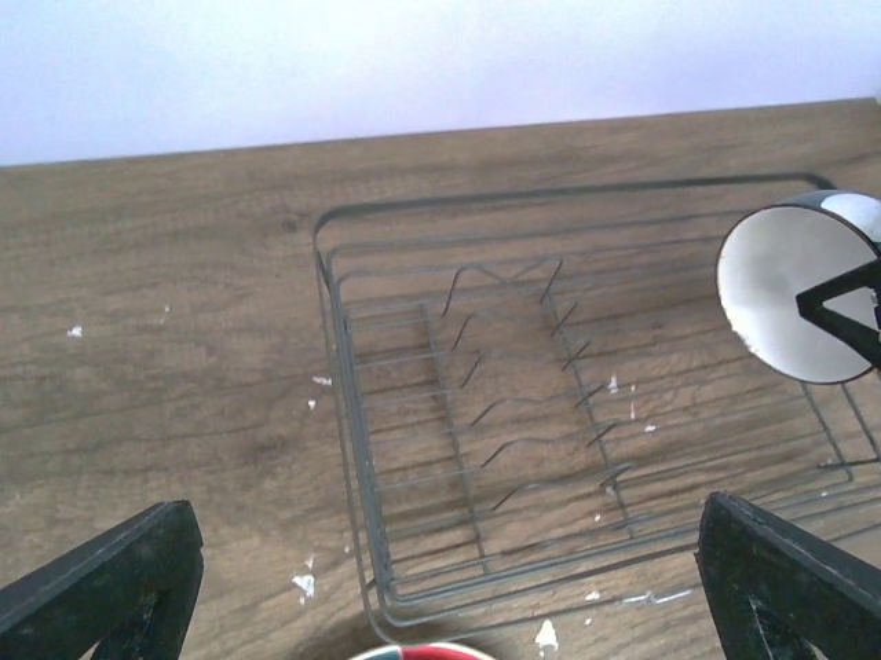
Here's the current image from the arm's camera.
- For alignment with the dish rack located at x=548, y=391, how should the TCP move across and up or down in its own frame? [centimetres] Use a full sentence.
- The alignment correction needed for the dish rack located at x=548, y=391 in the gripper frame is 8.1 cm right and 15.2 cm down.
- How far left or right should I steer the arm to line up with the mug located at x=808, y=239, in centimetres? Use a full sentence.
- To be in line with the mug located at x=808, y=239, the fingertips should slide 21.2 cm right.
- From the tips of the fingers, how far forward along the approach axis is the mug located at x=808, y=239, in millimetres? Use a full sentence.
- In the gripper's forward direction, the gap from the tips to the mug located at x=808, y=239 measures 236 mm.
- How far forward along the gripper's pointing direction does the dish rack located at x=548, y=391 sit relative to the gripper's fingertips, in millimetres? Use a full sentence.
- Along the tool axis, the dish rack located at x=548, y=391 sits beyond the tool tip by 302 mm.
